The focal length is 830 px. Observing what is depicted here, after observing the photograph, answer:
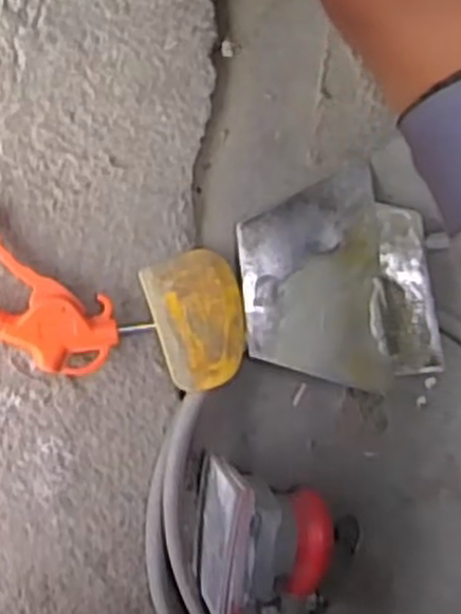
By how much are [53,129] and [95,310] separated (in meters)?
0.14

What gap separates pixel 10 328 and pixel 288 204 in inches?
8.89

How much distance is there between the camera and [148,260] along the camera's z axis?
24.87 inches

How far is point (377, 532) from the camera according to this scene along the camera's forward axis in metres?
0.69

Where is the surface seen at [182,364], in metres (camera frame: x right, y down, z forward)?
(-0.035, 0.040, 0.618)

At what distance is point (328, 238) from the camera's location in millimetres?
640

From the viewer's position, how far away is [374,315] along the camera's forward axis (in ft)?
2.10

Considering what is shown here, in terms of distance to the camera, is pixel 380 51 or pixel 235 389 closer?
pixel 380 51

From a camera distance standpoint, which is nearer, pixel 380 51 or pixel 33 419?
pixel 380 51

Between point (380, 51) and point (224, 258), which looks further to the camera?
point (224, 258)

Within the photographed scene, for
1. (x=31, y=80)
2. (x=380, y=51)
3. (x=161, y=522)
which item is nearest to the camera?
(x=380, y=51)

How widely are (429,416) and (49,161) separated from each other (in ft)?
1.18

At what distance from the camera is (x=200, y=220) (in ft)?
2.11

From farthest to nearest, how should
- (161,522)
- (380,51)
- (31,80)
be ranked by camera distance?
(161,522), (31,80), (380,51)

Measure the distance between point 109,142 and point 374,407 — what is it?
0.966 ft

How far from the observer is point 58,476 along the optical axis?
64.9 cm

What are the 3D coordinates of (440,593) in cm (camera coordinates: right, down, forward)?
(16.8, 22.7, 70.5)

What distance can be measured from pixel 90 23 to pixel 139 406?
290mm

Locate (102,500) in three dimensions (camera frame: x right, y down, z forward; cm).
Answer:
(-9.8, 14.5, 65.7)

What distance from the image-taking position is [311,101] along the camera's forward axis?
0.64 metres

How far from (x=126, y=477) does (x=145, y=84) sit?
299mm

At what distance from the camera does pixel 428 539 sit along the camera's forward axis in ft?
2.29

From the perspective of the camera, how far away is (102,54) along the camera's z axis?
598 mm
